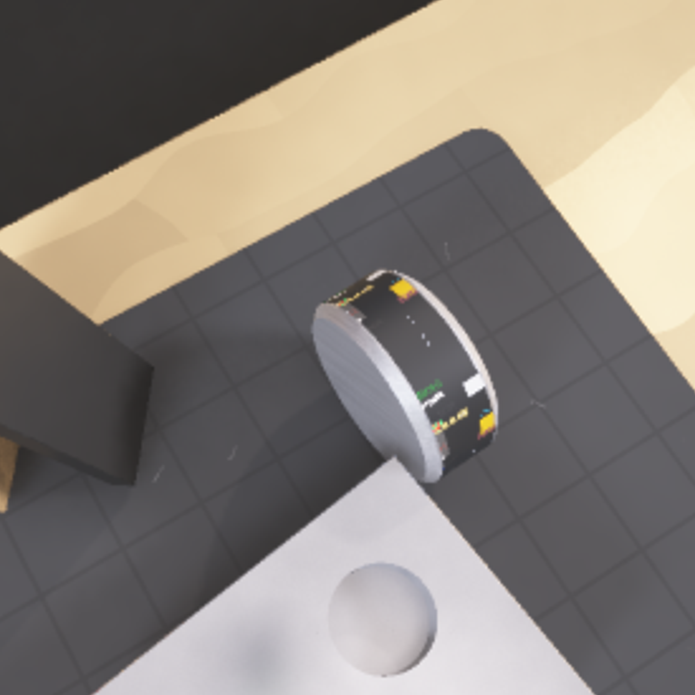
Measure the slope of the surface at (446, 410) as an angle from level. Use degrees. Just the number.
37

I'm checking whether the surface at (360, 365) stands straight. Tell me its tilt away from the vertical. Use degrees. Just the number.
1

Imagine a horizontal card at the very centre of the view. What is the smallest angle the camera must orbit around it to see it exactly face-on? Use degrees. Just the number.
21

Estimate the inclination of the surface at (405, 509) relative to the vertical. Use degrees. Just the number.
90

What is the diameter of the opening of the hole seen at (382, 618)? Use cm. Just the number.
4.0

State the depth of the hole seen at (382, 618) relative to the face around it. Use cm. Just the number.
1.5

